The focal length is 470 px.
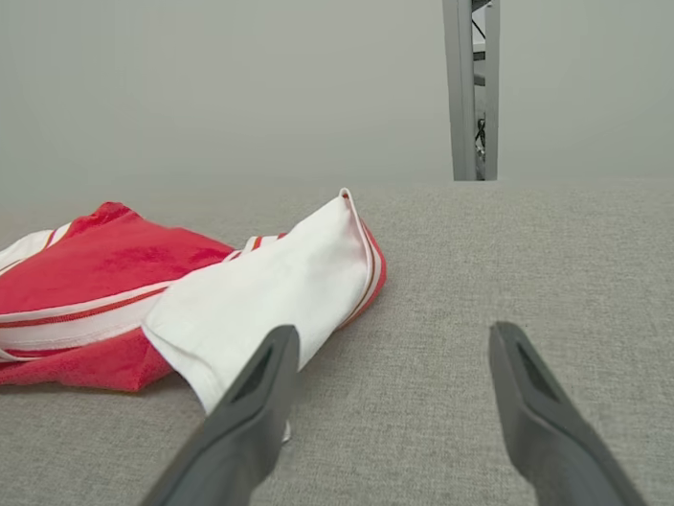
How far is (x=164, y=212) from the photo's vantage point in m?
0.464

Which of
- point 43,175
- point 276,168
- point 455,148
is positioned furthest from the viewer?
point 43,175

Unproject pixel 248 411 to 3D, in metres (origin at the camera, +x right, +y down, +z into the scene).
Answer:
(-0.015, 0.027, 0.081)

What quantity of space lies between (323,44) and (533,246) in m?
0.491

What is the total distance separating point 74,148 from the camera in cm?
88.1

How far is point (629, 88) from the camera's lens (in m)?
0.581

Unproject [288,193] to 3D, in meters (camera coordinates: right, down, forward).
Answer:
(-0.044, -0.055, 0.453)

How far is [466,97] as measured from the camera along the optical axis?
65.3cm

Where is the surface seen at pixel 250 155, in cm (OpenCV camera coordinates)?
(-13.5, -15.3, 78.6)

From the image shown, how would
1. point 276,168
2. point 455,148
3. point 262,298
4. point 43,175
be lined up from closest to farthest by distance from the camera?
point 262,298, point 455,148, point 276,168, point 43,175

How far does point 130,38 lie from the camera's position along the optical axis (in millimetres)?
748

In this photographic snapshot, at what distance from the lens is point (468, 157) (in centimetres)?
69.3

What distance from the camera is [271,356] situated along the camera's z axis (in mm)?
96

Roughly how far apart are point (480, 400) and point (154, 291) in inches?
6.93

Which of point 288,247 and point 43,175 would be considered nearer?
point 288,247

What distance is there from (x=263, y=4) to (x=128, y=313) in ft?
1.807

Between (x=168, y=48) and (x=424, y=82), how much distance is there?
0.378 metres

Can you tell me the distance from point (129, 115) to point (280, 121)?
10.13 inches

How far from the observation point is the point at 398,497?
6.49 inches

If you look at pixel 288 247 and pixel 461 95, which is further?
pixel 461 95

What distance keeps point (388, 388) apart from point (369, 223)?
0.169 metres

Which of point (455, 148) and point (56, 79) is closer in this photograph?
point (455, 148)

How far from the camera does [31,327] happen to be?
9.67 inches
